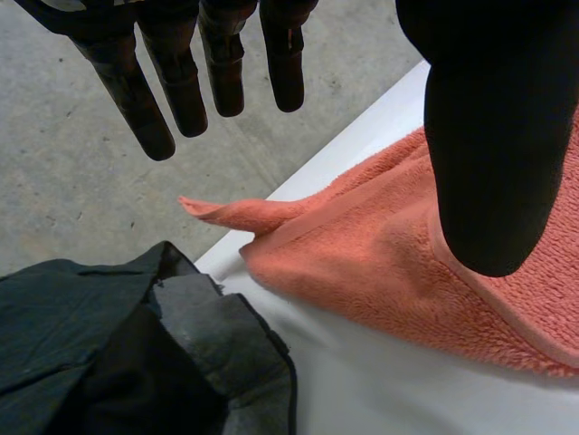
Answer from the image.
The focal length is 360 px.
1. Is the distance from the camera to the spot at (x=217, y=238) smaller than the distance from the camera to the spot at (x=405, y=404)? True or false?
False.
2. How far are the spot at (x=348, y=352) and the spot at (x=405, y=404) from each other? Tell me briefly.
I'd say 1.7 inches.
3. quick q: the spot at (x=348, y=352) farther from cam than the spot at (x=137, y=149)? True or false?
False.
4. is the spot at (x=117, y=131) closer than 30 inches to the camera
True or false?
True.
